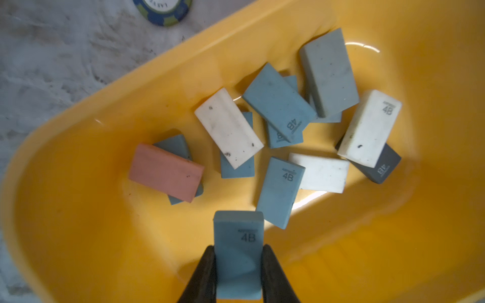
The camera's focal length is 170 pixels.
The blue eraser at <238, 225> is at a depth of 84 mm.
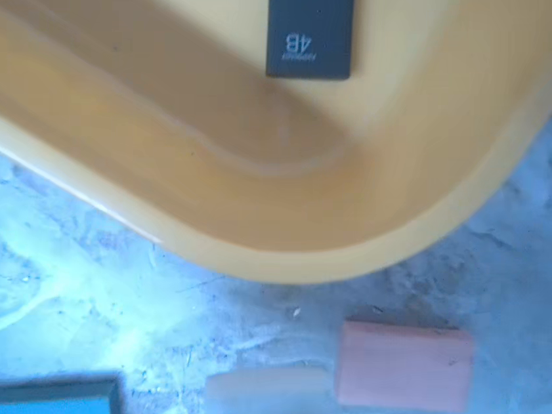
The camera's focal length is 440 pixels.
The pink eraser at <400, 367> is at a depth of 147 mm.
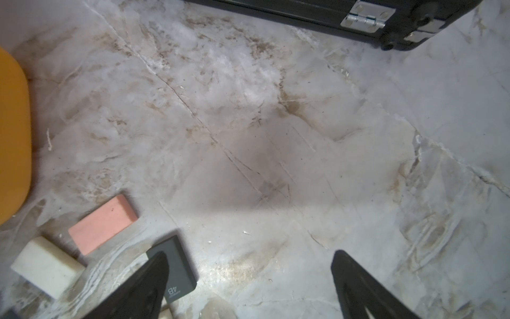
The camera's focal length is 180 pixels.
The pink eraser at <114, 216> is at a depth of 146 mm.
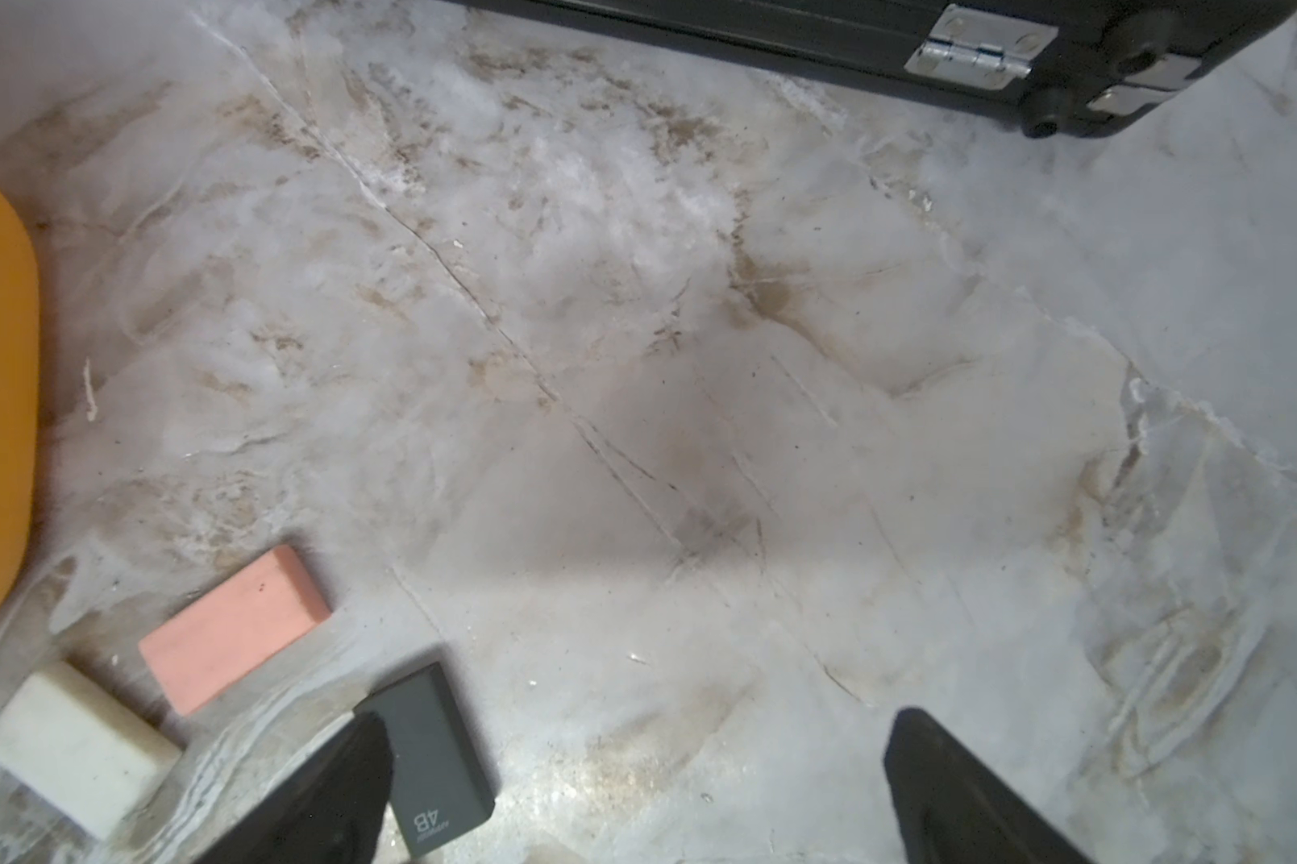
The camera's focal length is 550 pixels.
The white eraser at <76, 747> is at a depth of 152 mm.
